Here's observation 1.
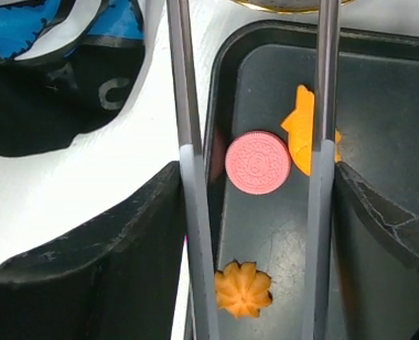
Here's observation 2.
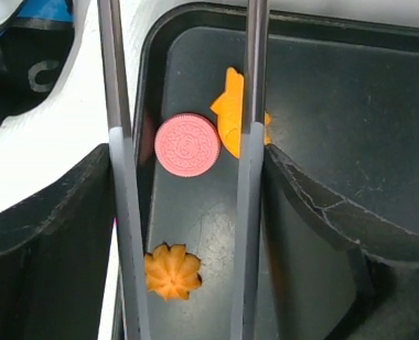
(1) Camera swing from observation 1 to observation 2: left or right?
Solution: Right.
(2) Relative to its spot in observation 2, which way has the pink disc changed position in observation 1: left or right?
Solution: Right.
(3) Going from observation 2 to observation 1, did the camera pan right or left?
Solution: Left.
